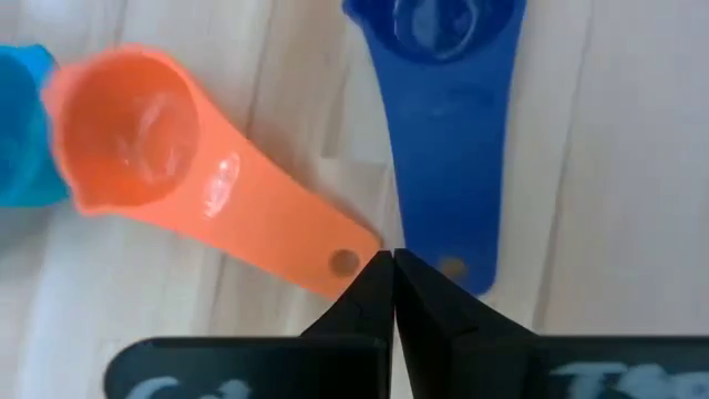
What's the range from the camera to the orange cup at pixel (x=144, y=128) (cm)? 14.1 cm
Does pixel (x=167, y=69) sit beyond the 20 cm mark from the camera? Return a boolean. false
Can you tell how much farther the camera is from pixel (x=296, y=22) than from pixel (x=559, y=270) (cm)? 2.8 cm
